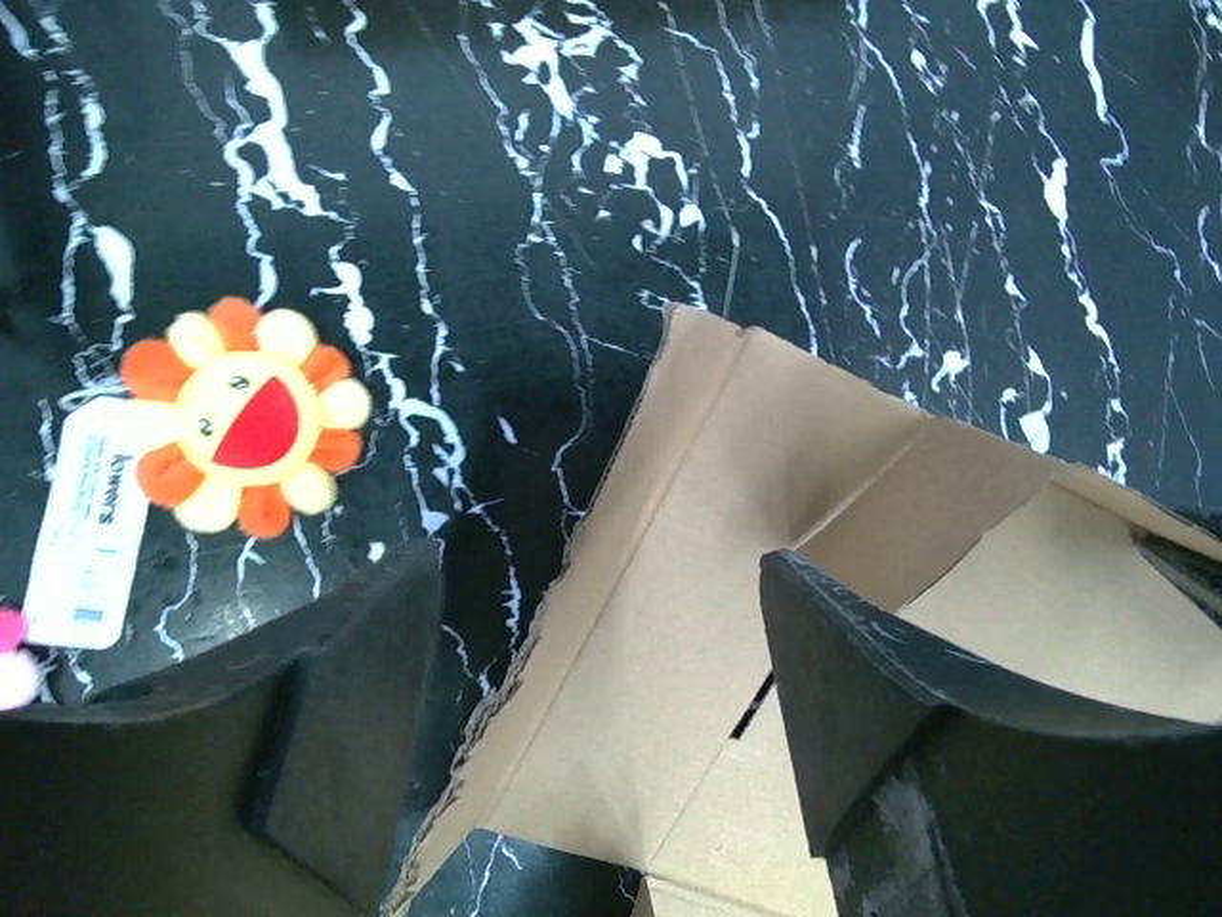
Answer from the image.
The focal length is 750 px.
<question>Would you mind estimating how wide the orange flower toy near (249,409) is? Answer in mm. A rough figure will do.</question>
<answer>About 68 mm across.</answer>
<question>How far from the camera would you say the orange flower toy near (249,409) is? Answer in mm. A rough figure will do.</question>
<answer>It's roughly 217 mm from the lens.</answer>
